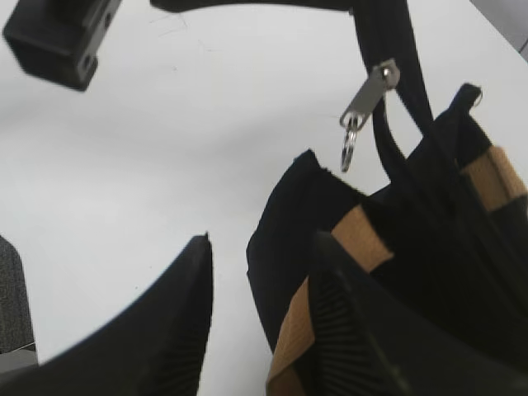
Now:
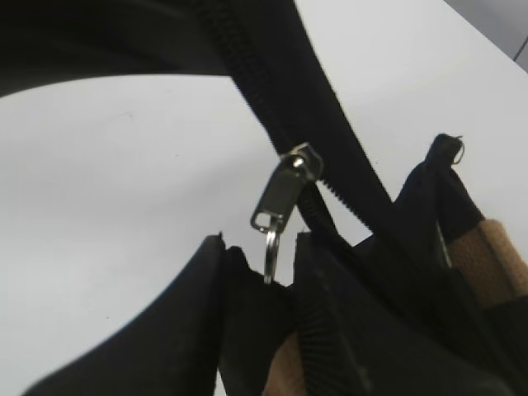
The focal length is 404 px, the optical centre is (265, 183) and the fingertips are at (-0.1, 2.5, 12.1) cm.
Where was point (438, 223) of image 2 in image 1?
[455, 157]
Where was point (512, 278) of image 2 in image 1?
[509, 187]
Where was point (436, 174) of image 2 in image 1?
[460, 111]
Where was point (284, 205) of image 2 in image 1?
[368, 106]
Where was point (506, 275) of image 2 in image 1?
[504, 184]
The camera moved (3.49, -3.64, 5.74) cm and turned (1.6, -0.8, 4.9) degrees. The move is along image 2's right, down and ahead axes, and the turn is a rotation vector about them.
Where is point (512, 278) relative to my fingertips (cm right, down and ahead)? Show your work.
Match in image 1: (509, 187)
Lens distortion: small
With the camera's turn undone = (509, 187) rotated by (-1.6, 0.8, -4.9) degrees = (517, 177)
Shift in y = 177 - 278 = -101 px
Pixels from centre = 177 - 183 = -6 px
Depth = (focal length * move down - pixels from centre * move ahead) / shift = (404 * (-3.64) - (-6) * 5.74) / (-101) = (-1470.56 - (-34.44)) / (-101) = -1436.12 / (-101) = 14.2 cm
Right of the camera ≈ 8.5 cm
Down from the camera ≈ 3.3 cm
Offset = (right, down, depth) - fingertips = (8.5, 3.3, 14.2) - (-0.1, 2.5, 12.1) = (8.6, 0.8, 2.1) cm
Would the fingertips close on that exact spot? no
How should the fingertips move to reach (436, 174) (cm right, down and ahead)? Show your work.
Match in image 1: (460, 111)
Lens distortion: small
With the camera's turn undone = (460, 111) rotated by (-1.6, 0.8, -4.9) degrees = (460, 106)
Shift in y = 106 - 174 = -68 px
Pixels from centre = 106 - 183 = -77 px
Depth = (focal length * move down - pixels from centre * move ahead) / shift = (404 * (-3.64) - (-77) * 5.74) / (-68) = (-1470.56 - (-441.98)) / (-68) = -1028.58 / (-68) = 15.1 cm
Right of the camera = (x - centre x) * depth / focal length = (436 - 265) * 15.1 / 404 = 6.4 cm
Down from the camera = (y - centre y) * depth / focal length = (174 - 183) * 15.1 / 404 = -0.3 cm
Offset = (right, down, depth) - fingertips = (6.4, -0.3, 15.1) - (-0.1, 2.5, 12.1) = (6.5, -2.8, 3.0) cm
Would the fingertips close on that exact spot? no
